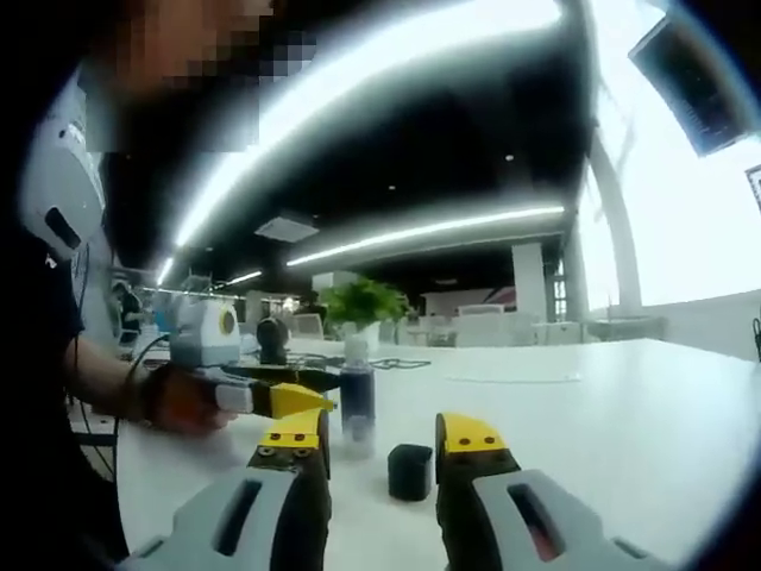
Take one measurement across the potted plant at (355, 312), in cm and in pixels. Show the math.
Real size ≈ 24.7 cm
Endpoints: (341, 331), (378, 283)
Apparent size = √((378 - 341)² + (331 - 283)²) = 61 px
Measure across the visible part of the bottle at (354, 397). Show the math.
Real size ≈ 3.0 cm
Endpoints: (340, 398), (374, 397)
Apparent size = √((374 - 340)² + (398 - 397)²) = 34 px
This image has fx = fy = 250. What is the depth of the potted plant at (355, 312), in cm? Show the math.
Depth = focal length × real size / apparent size = 250 × 24.7 / 61 = 101.2 cm
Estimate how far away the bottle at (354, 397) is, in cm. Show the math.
Depth = focal length × real size / apparent size = 250 × 3.0 / 34 = 22.1 cm
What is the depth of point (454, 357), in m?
0.836
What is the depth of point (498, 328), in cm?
134.2
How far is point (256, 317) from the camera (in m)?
4.958
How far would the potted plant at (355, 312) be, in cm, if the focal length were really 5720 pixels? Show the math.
Depth = focal length × real size / apparent size = 5720 × 24.7 / 61 = 2316.1 cm
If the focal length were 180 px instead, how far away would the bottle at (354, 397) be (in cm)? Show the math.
Depth = focal length × real size / apparent size = 180 × 3.0 / 34 = 15.9 cm
